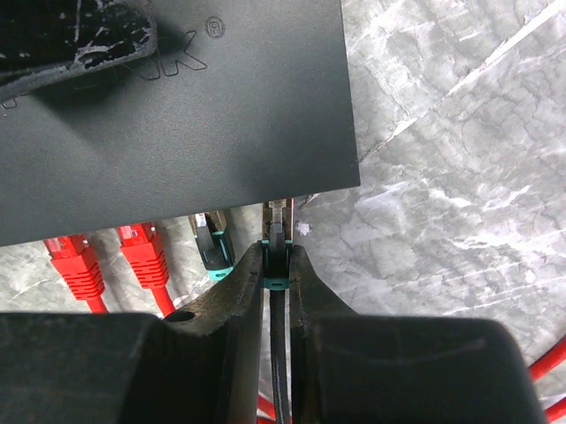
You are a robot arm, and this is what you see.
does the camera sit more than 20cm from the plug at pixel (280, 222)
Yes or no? no
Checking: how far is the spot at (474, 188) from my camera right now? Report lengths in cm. roughly 14.1cm
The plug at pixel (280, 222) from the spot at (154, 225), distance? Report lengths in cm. roughly 5.7cm
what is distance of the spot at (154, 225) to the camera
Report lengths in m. roughly 0.147m
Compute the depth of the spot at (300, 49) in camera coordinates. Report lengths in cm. roughly 9.8cm
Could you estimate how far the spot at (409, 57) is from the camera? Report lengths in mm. roughly 122mm
